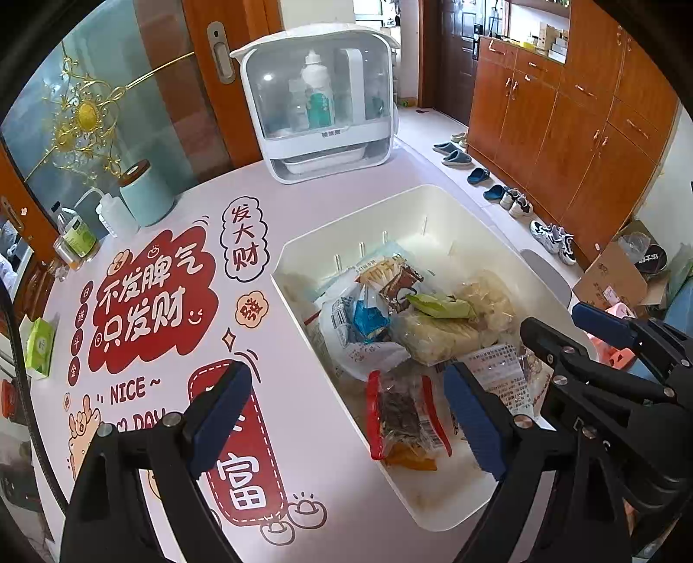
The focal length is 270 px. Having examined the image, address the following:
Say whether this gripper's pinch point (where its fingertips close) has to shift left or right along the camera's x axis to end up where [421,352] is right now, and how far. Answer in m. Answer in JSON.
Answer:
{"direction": "right", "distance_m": 0.066}

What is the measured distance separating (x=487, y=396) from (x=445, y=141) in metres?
2.378

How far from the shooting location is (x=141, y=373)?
0.954ft

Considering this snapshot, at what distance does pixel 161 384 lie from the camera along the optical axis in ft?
0.929

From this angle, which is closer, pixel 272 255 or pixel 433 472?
pixel 433 472

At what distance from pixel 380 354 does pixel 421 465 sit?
0.123 m

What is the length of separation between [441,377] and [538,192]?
1.700 meters

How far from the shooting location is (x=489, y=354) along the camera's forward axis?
217 millimetres

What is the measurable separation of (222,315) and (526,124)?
1.825 metres

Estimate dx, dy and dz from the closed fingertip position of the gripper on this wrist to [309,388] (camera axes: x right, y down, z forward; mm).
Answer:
(-37, 68, 145)

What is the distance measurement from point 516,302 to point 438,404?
0.491 ft

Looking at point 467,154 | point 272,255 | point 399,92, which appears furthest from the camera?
point 399,92

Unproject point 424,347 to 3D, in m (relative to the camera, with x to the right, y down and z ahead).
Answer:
(0.069, 0.046, 0.218)

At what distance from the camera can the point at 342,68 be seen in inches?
12.53

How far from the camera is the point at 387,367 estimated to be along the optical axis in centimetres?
21.2

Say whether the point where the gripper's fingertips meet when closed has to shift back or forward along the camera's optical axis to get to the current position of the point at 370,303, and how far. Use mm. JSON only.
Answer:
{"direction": "forward", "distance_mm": 83}

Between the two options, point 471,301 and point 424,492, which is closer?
point 424,492

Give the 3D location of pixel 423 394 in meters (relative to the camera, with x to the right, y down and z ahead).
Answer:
(0.073, 0.094, 0.227)

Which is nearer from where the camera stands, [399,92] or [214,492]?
[214,492]

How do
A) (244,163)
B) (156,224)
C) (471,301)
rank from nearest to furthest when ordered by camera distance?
(471,301) < (156,224) < (244,163)

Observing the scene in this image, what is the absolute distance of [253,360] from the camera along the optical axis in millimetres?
297

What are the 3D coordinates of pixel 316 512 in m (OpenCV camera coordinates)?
(-0.028, 0.221, 0.202)

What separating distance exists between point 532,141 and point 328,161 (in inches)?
59.74

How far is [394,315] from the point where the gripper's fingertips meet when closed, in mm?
131

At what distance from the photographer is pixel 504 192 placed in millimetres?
1411

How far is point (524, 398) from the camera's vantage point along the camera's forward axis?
189 mm

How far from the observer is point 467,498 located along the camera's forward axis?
0.191 meters
